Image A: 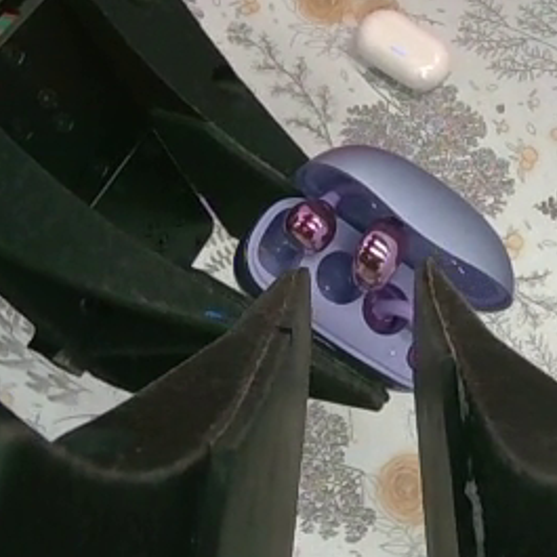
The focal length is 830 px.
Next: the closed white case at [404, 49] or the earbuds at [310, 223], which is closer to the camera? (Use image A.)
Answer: earbuds
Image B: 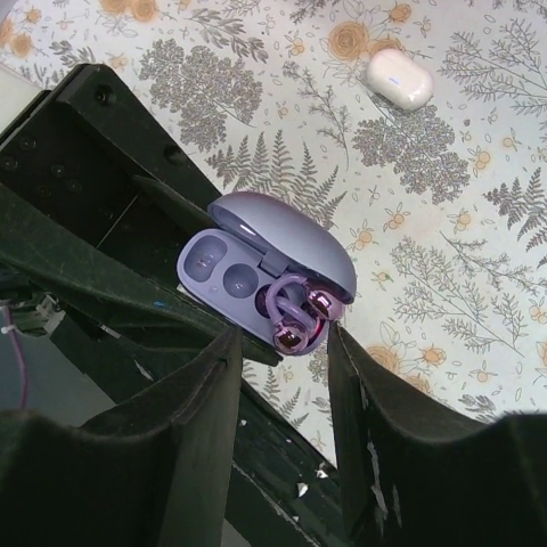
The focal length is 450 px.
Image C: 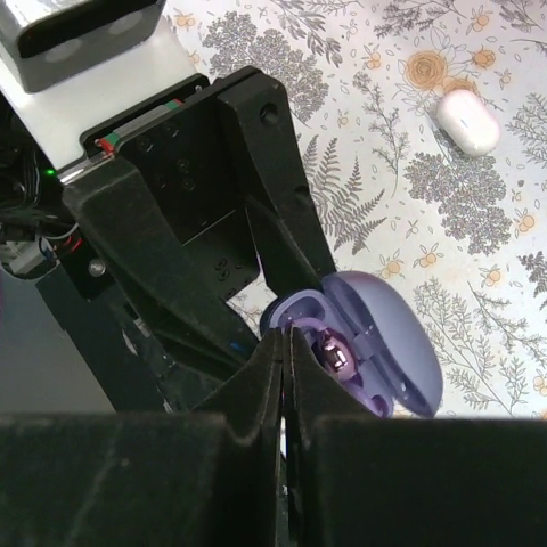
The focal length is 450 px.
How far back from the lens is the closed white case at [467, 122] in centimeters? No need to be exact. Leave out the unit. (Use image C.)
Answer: 41
